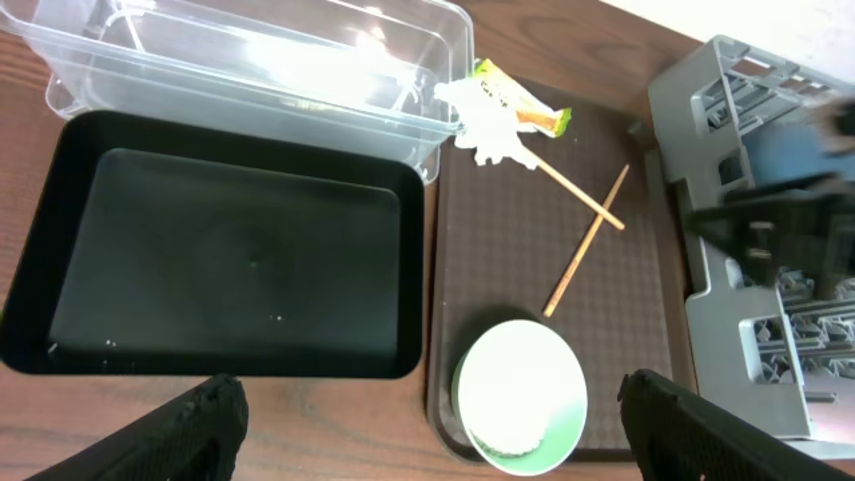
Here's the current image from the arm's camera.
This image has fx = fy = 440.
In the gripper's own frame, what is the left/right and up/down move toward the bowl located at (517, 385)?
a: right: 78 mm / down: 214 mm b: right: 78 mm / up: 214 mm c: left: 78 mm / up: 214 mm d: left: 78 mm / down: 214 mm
a: right: 78 mm / down: 214 mm

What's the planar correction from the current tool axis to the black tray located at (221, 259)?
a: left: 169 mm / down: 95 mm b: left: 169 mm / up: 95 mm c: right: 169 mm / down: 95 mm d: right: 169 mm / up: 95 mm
a: left: 169 mm / down: 95 mm

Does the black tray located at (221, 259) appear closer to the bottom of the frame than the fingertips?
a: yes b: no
b: no

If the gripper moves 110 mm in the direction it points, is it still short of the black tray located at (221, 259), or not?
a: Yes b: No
a: Yes

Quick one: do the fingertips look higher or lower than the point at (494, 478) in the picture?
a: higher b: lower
a: higher

